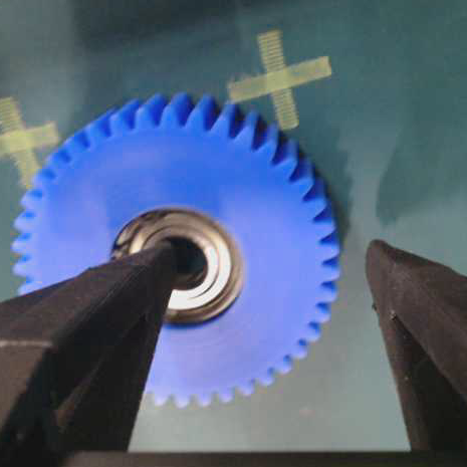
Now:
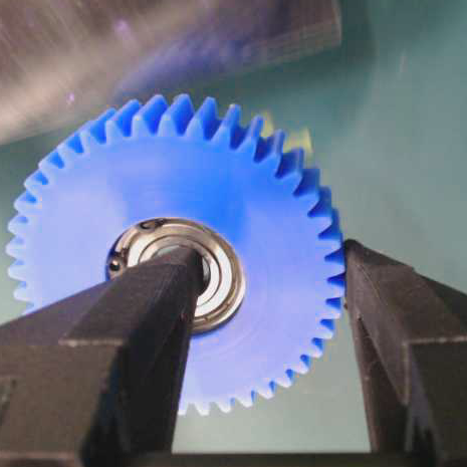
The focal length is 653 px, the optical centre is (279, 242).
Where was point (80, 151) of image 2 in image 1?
moved
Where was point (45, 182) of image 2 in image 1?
moved
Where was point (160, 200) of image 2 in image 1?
moved
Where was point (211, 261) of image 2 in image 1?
moved
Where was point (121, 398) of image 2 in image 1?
on the gripper
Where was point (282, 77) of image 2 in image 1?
out of view
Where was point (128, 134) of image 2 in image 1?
moved
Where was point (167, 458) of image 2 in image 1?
on the gripper
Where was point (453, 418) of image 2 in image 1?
on the gripper
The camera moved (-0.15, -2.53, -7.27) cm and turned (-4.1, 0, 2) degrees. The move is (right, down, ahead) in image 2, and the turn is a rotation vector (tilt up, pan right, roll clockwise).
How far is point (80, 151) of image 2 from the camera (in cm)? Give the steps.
Same point in image 1: it moved, so can't triangulate
Estimated depth ≈ 14.8 cm
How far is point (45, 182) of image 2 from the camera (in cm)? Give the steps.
Same point in image 1: it moved, so can't triangulate
Estimated depth ≈ 15.1 cm
